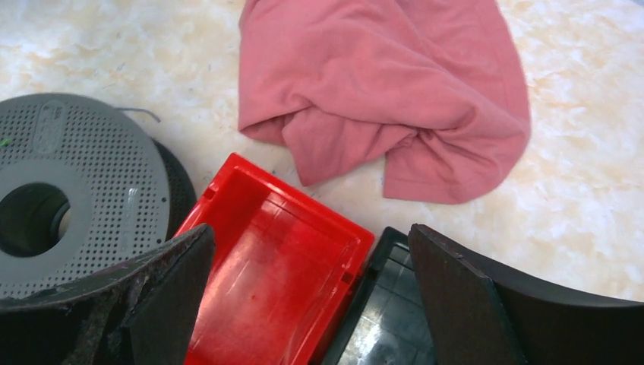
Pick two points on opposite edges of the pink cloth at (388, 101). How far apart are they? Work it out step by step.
Physical size ≈ 29.2 cm
Edge pixels: (239, 101), (528, 101)
Size in the image = 528 − 239 = 289 px
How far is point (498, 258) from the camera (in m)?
0.303
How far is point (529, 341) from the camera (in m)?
0.066
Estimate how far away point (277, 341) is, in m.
0.280
